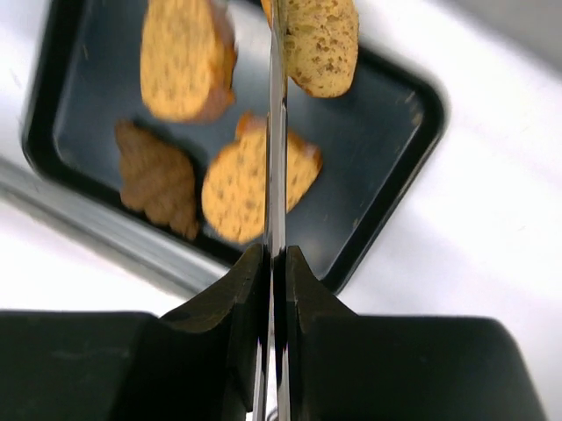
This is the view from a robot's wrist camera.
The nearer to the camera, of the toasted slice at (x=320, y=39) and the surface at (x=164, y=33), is the toasted slice at (x=320, y=39).
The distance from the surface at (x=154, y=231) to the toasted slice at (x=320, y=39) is 0.251 m.
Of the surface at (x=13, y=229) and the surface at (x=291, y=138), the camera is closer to the surface at (x=291, y=138).
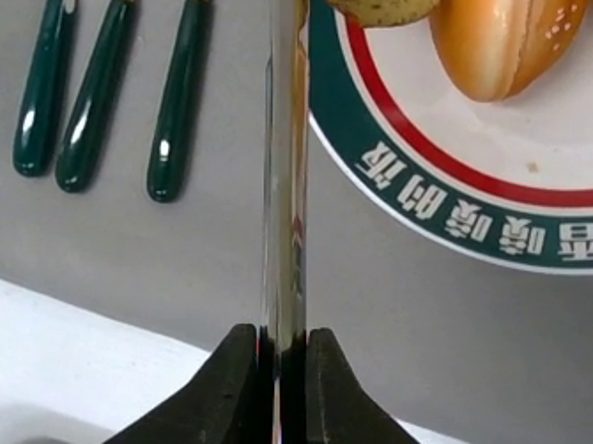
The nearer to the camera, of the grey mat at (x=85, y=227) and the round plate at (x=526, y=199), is the round plate.
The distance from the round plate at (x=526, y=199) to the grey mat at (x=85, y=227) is 0.182 m.
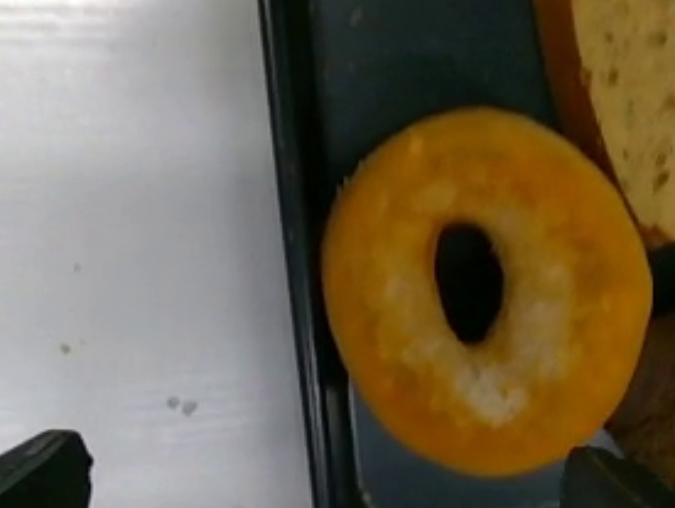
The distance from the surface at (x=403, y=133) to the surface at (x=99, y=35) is 0.084 m.
